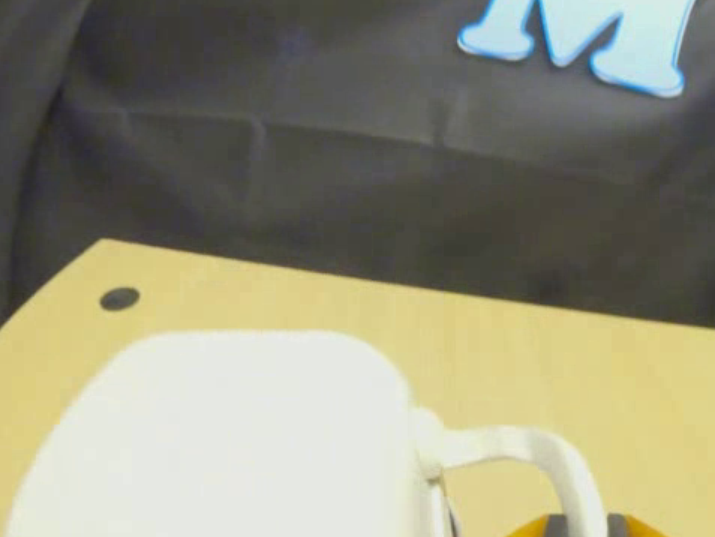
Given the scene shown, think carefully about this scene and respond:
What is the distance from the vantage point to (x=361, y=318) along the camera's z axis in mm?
632

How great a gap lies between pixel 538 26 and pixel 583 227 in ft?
1.408

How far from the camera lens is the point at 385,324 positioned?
623mm

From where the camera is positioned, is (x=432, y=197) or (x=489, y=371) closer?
(x=489, y=371)

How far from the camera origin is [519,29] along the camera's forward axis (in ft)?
2.296

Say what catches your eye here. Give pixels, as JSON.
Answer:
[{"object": "case", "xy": [213, 503]}]

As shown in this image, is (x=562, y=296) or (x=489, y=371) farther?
(x=562, y=296)

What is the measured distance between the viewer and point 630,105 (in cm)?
68.7

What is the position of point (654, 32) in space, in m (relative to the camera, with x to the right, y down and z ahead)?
(0.452, -0.494, 0.632)

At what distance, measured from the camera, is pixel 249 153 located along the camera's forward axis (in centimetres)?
90.5

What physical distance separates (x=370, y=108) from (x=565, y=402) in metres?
0.629

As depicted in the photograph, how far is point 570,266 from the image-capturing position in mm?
836

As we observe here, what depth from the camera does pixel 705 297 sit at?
775mm

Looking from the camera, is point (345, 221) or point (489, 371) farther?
point (345, 221)

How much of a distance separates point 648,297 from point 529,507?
0.649m

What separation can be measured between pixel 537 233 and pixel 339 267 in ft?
1.276

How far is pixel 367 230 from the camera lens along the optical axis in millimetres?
906

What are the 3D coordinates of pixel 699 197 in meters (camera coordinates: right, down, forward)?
(0.605, -0.166, 0.703)
